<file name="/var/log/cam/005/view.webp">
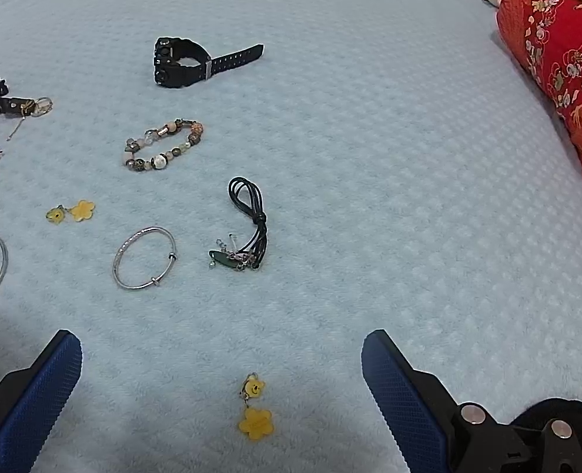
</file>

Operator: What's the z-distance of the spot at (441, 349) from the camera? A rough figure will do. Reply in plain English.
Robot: As far as I can tell, the spot at (441, 349) is 0.24 metres from the camera.
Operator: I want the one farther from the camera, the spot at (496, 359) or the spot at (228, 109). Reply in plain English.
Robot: Of the spot at (496, 359) and the spot at (228, 109), the one with the larger depth is the spot at (228, 109).
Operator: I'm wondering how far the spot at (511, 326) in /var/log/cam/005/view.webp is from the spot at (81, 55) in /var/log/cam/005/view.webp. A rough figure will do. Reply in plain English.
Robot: Measured in 3D, the distance from the spot at (81, 55) in /var/log/cam/005/view.webp to the spot at (511, 326) in /var/log/cam/005/view.webp is 0.58 metres.
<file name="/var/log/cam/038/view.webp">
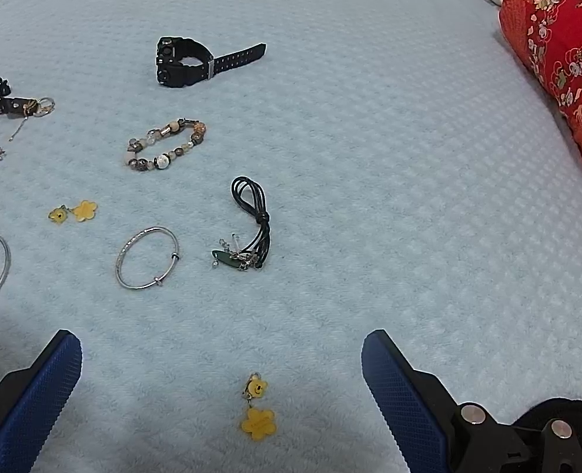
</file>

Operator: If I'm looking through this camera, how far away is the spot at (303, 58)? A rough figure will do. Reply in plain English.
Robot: The spot at (303, 58) is at a depth of 0.41 metres.
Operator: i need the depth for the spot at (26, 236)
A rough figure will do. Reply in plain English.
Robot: The spot at (26, 236) is at a depth of 0.24 metres.
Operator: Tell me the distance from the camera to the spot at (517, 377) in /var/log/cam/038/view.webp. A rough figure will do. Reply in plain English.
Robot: The camera sees the spot at (517, 377) in /var/log/cam/038/view.webp at a depth of 0.23 metres.
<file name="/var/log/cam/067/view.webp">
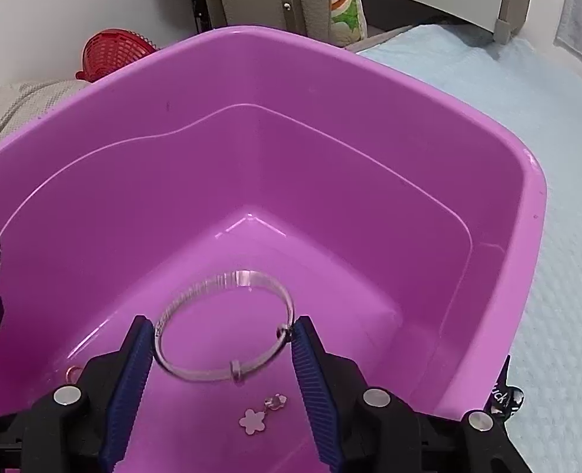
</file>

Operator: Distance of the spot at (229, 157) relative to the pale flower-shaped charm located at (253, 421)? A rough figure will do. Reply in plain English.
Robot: The real-world distance between the pale flower-shaped charm located at (253, 421) and the spot at (229, 157) is approximately 0.22 metres.
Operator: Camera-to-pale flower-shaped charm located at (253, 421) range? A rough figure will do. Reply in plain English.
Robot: The pale flower-shaped charm located at (253, 421) sits 0.24 metres from the camera.
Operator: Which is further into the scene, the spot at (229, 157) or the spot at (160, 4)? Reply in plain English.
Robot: Of the spot at (229, 157) and the spot at (160, 4), the camera is farther from the spot at (160, 4).
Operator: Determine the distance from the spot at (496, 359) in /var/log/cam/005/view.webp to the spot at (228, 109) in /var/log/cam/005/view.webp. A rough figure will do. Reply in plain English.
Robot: The spot at (228, 109) in /var/log/cam/005/view.webp lies at a distance from the spot at (496, 359) in /var/log/cam/005/view.webp of about 0.33 metres.
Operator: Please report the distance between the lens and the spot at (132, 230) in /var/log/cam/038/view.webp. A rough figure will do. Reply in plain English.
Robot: Seen from the camera, the spot at (132, 230) in /var/log/cam/038/view.webp lies at a depth of 0.25 metres.
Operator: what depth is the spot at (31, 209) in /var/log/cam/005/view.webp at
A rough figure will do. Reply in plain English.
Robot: The spot at (31, 209) in /var/log/cam/005/view.webp has a depth from the camera of 0.25 metres.
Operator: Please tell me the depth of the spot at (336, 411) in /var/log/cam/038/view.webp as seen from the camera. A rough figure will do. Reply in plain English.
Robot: The z-distance from the camera to the spot at (336, 411) in /var/log/cam/038/view.webp is 0.21 metres.
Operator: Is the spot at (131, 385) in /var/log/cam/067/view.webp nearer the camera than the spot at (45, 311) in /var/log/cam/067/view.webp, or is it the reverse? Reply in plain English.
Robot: Out of the spot at (131, 385) in /var/log/cam/067/view.webp and the spot at (45, 311) in /var/log/cam/067/view.webp, closest to the camera is the spot at (131, 385) in /var/log/cam/067/view.webp.
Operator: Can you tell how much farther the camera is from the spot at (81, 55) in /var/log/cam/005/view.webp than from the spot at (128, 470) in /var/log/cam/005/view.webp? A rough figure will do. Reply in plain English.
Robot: The difference in camera distance, the spot at (81, 55) in /var/log/cam/005/view.webp minus the spot at (128, 470) in /var/log/cam/005/view.webp, is 0.22 metres.
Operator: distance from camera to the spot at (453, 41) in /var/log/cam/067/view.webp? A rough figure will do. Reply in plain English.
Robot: Measured from the camera, the spot at (453, 41) in /var/log/cam/067/view.webp is 0.70 metres away.
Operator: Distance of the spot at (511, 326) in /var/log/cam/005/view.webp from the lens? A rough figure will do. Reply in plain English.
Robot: Measured from the camera, the spot at (511, 326) in /var/log/cam/005/view.webp is 0.25 metres away.
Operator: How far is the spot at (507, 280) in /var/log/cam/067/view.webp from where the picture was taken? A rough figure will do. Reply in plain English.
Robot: The depth of the spot at (507, 280) in /var/log/cam/067/view.webp is 0.12 metres.
